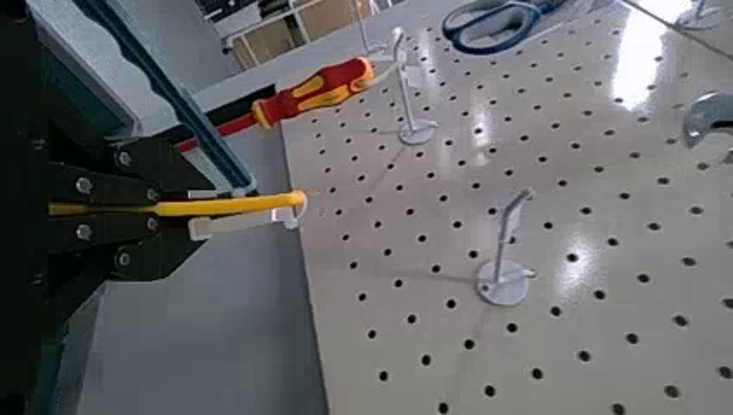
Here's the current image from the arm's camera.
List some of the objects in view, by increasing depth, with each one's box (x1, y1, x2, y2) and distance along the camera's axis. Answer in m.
- red yellow screwdriver: [176, 57, 373, 152]; 0.288 m
- white hook: [365, 28, 406, 88]; 0.295 m

